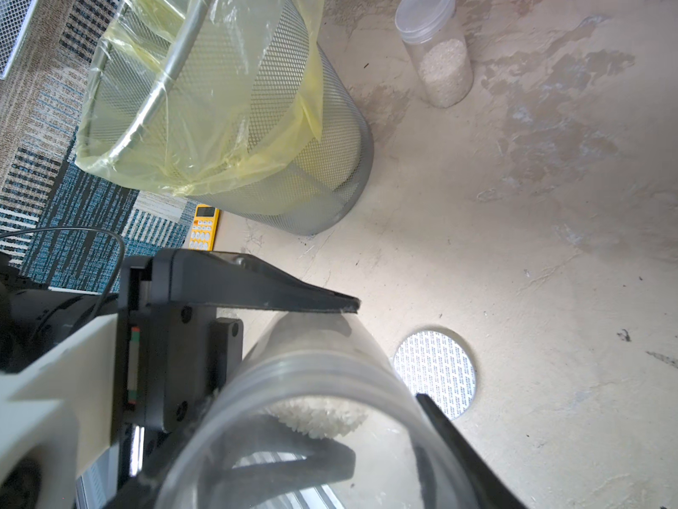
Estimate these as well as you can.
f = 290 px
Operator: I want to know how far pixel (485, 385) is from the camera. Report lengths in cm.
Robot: 29.7
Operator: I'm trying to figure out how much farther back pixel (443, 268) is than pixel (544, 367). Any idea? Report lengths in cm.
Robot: 6.3
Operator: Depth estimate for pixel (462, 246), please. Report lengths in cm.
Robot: 33.4
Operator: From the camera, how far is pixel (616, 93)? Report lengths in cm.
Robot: 29.1
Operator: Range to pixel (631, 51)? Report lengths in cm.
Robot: 29.3
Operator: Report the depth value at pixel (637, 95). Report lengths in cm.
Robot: 28.3
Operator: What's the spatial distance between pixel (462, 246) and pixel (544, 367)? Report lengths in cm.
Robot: 12.8
